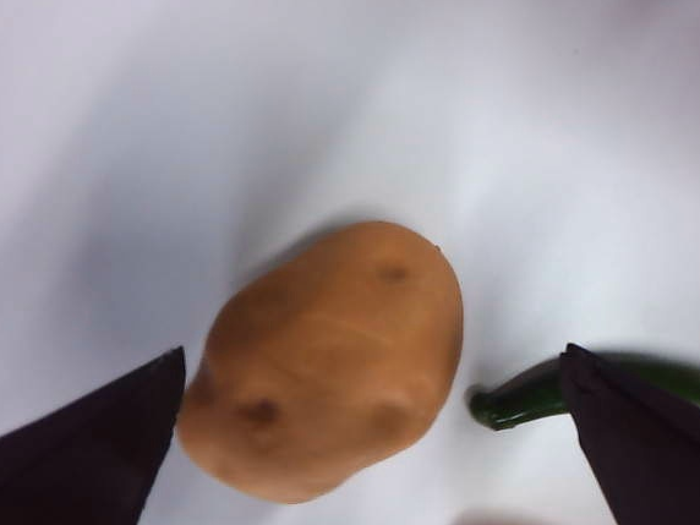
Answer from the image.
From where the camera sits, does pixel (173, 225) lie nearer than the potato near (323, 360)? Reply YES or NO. NO
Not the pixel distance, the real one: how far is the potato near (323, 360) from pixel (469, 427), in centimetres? 8
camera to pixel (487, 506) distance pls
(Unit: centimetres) 20
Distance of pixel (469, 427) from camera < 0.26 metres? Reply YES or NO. YES
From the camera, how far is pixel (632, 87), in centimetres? 20
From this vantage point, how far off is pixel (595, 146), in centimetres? 20
